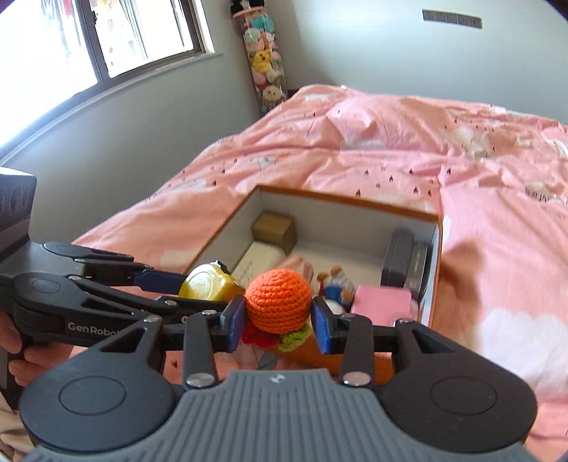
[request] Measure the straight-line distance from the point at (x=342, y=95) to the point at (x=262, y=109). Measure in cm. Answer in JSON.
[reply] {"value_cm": 126.9}
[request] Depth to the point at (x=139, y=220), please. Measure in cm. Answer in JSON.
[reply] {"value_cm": 41.1}
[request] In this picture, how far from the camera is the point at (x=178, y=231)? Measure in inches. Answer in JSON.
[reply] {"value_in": 17.0}
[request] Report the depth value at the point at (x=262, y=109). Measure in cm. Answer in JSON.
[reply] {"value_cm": 213.5}
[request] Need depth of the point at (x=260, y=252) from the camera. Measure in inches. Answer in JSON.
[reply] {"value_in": 17.6}
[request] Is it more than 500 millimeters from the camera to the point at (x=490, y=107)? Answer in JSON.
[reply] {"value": true}
